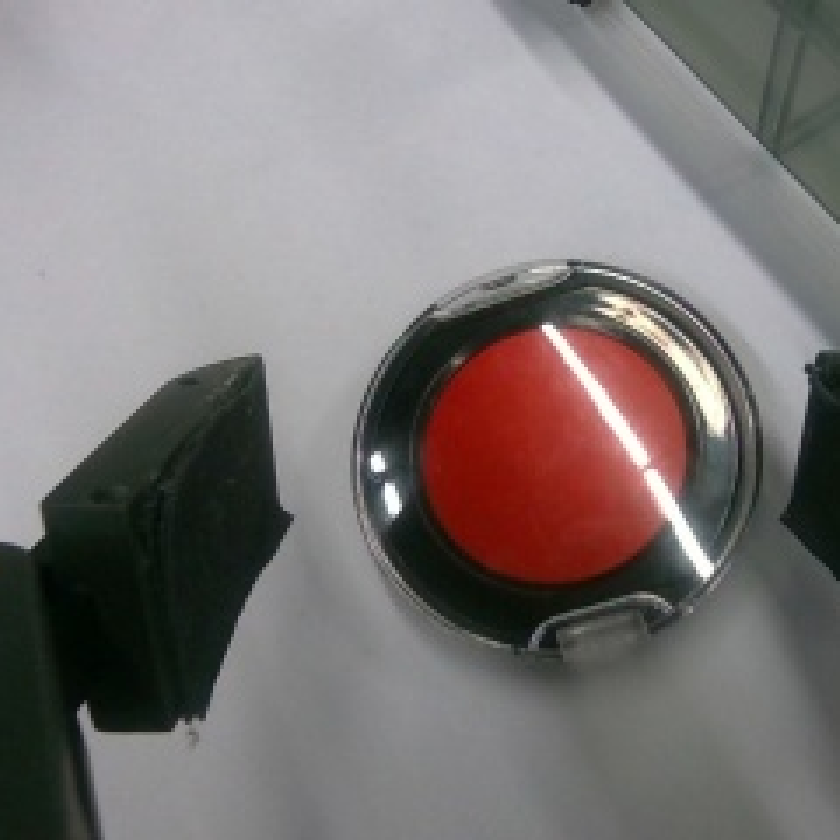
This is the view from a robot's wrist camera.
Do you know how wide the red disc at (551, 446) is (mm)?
39 millimetres

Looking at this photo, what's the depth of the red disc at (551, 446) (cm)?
11.5 centimetres

